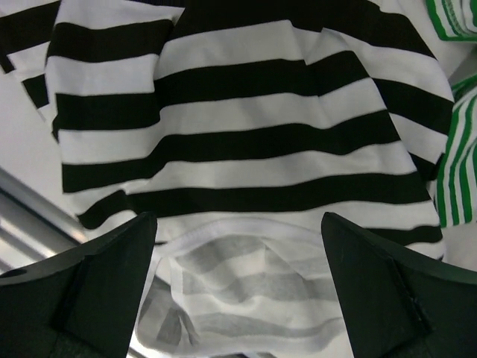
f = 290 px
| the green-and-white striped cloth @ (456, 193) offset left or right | 15.9 centimetres to the right. |
